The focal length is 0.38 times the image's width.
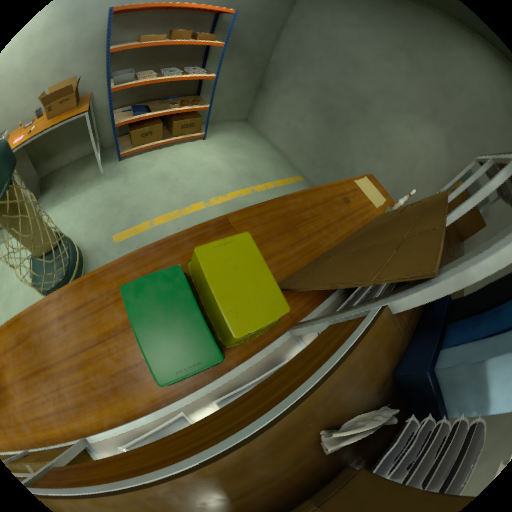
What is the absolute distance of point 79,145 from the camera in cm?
148.2

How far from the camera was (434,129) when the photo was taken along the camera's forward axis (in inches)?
38.24

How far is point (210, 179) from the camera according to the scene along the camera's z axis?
6.642 feet

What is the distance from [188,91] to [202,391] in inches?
118.60

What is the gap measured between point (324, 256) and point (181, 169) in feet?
6.221

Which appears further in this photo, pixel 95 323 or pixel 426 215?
pixel 426 215

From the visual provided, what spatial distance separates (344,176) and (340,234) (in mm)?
1464

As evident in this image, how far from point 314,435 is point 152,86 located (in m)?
2.941

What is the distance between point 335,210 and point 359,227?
193 mm

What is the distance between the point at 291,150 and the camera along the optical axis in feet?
8.246

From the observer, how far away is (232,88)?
2.135m

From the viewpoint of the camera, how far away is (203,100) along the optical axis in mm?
1925

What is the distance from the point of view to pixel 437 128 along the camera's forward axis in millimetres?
941

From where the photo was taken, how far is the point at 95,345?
45.8 centimetres

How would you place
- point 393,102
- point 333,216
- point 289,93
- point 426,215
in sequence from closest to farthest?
point 426,215 < point 333,216 < point 393,102 < point 289,93

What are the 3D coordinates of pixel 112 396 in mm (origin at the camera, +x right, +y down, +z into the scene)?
(-469, 459, 404)

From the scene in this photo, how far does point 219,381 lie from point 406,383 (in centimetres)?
52.7

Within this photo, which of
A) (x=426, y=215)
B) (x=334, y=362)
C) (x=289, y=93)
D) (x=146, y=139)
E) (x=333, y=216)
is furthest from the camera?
(x=289, y=93)

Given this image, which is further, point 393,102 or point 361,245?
point 393,102

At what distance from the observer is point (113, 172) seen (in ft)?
5.555

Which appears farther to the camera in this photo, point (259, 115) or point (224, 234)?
point (259, 115)

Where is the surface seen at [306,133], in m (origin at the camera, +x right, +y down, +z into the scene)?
(0.660, -1.602, 2.176)

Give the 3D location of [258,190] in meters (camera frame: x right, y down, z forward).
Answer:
(0.028, -0.745, 2.156)
